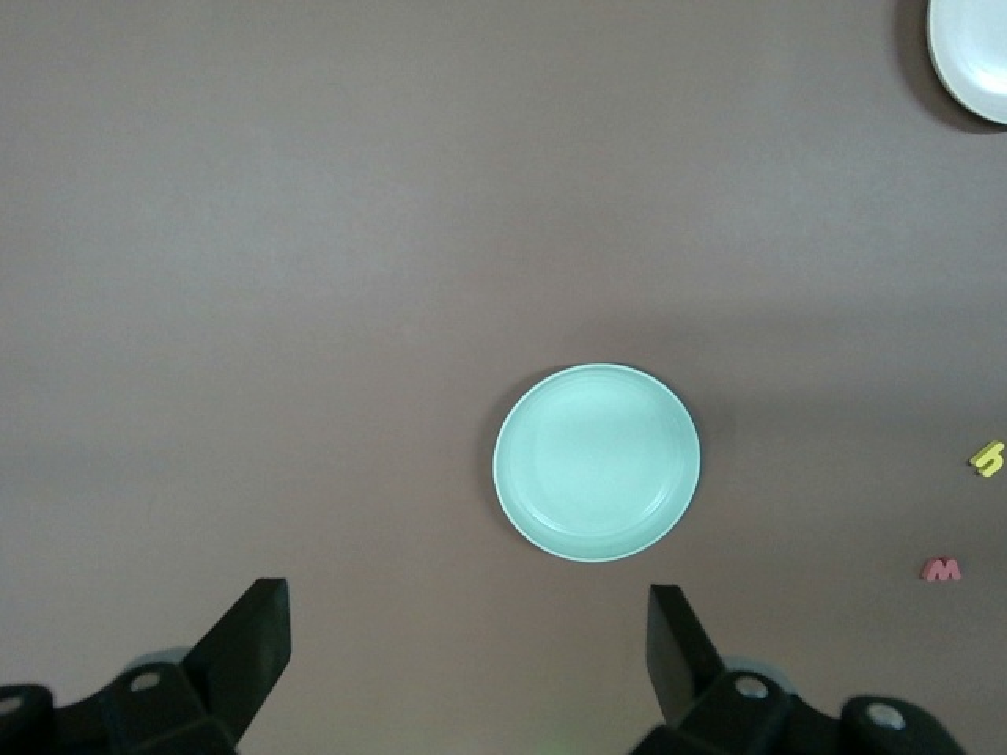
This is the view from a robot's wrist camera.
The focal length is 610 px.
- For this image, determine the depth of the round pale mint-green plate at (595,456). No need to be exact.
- 61 centimeters
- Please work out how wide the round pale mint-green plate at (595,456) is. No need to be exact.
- 20 centimeters
